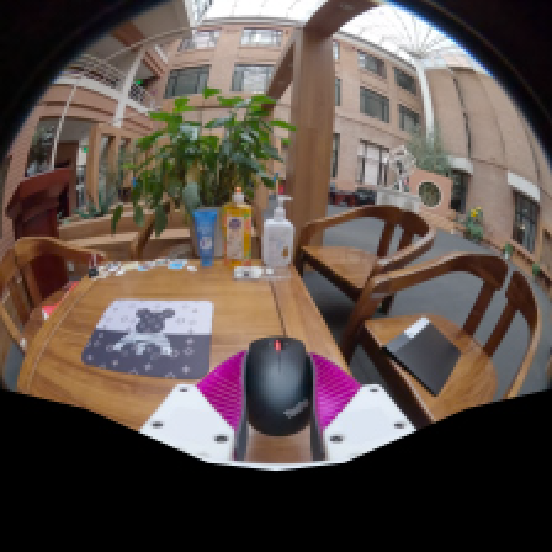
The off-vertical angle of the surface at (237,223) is 2°.
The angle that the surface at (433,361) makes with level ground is 5°.
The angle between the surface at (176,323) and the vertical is 89°.
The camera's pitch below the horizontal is 27°.
